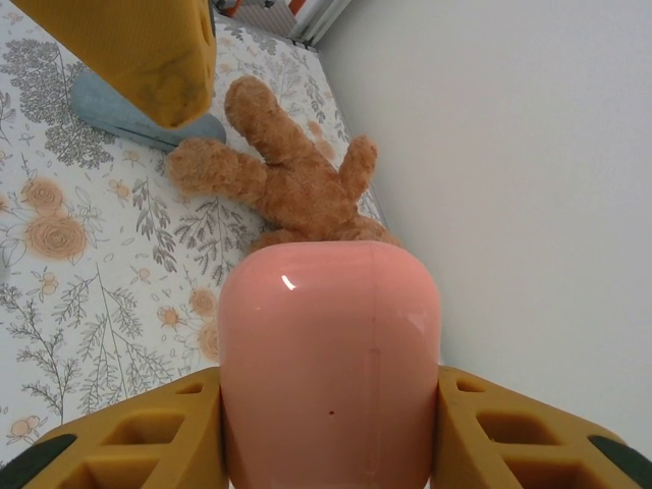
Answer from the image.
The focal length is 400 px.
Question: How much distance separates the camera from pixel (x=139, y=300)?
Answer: 37.2cm

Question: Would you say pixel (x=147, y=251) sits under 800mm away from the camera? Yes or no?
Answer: yes

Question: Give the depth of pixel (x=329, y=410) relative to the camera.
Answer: 7.4cm

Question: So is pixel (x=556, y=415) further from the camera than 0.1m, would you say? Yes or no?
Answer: no

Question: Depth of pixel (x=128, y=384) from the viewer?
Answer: 33.8cm

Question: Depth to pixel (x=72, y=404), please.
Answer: 30.9cm

